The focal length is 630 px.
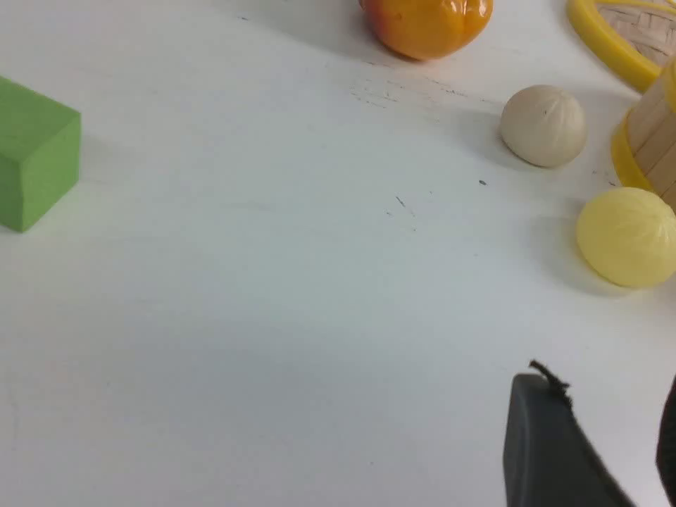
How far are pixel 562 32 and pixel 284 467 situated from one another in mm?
472

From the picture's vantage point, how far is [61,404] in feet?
0.64

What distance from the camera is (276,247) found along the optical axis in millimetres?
266

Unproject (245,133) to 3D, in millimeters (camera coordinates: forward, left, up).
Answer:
(309, 44, 58)

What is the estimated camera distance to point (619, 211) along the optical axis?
311 millimetres

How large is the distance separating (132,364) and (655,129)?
0.33 m

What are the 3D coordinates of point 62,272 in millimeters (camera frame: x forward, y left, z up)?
(226, 96, -7)

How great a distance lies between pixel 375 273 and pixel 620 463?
0.410 feet

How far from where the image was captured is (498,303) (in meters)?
0.29

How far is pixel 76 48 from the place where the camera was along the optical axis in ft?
1.01

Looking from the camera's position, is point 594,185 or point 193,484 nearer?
point 193,484

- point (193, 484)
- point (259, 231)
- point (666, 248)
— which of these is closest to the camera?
point (193, 484)

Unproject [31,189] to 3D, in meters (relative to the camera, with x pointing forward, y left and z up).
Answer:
(0.222, 0.104, 0.022)

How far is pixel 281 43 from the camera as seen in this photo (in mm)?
372

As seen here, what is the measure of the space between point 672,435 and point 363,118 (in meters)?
0.27

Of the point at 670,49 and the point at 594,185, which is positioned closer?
the point at 594,185

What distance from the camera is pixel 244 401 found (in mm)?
216

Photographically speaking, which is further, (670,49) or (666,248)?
(670,49)

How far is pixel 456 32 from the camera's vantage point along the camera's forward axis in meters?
0.38

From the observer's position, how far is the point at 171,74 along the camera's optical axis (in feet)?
1.05

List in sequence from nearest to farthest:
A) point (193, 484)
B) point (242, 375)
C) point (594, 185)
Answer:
point (193, 484) → point (242, 375) → point (594, 185)

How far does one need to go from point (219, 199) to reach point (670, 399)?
204mm

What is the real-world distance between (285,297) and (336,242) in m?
0.04
